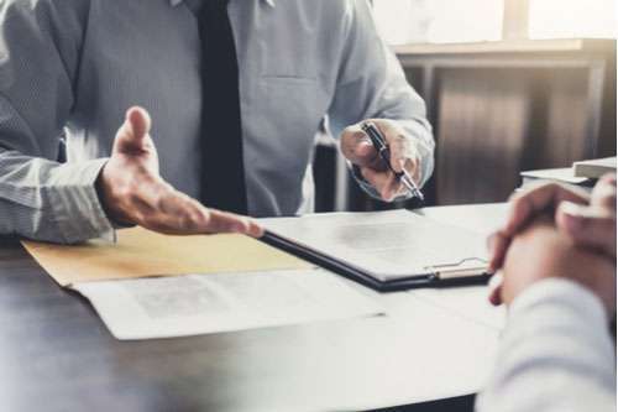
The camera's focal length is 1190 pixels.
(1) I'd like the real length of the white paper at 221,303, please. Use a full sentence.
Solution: The estimate for the length of the white paper at 221,303 is 0.9 ft.
